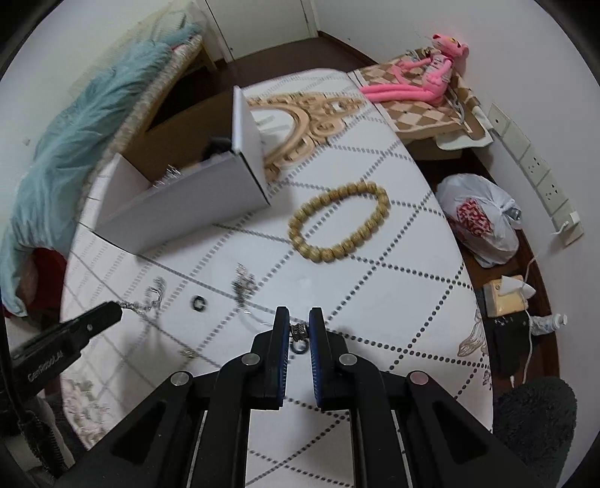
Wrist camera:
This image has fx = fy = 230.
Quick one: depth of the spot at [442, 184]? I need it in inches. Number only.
22.6
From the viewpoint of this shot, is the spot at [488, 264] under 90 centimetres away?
Yes.
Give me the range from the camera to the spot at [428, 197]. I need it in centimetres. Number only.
17.5
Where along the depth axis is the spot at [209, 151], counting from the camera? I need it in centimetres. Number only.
22.6
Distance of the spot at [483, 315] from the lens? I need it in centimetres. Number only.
45.4
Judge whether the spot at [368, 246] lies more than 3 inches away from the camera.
Yes.
